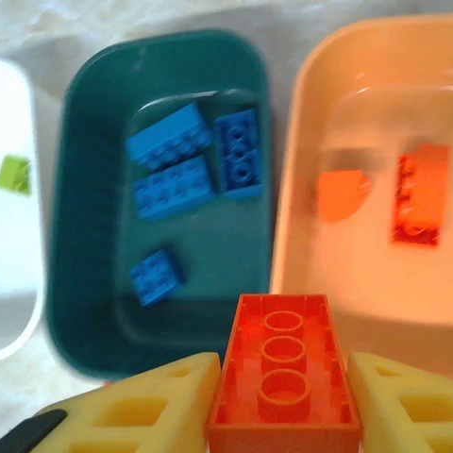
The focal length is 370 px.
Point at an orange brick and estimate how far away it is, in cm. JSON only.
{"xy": [283, 363], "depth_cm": 8.5}
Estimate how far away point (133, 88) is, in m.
0.311
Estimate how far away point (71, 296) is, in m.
0.276
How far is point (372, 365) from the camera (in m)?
0.081
